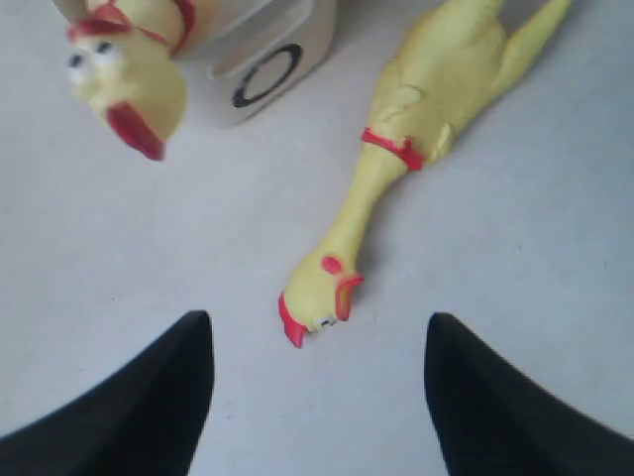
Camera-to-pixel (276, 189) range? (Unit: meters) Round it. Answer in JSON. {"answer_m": 0.41}
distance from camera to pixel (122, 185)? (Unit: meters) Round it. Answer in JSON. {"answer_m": 0.42}
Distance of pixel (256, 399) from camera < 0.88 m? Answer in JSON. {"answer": true}
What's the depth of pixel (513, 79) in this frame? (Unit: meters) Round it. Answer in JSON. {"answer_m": 0.37}
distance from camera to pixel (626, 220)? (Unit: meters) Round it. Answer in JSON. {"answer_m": 0.38}
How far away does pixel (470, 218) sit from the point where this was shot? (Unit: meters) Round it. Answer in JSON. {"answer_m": 0.39}
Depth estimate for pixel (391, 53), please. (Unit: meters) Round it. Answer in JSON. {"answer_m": 0.42}
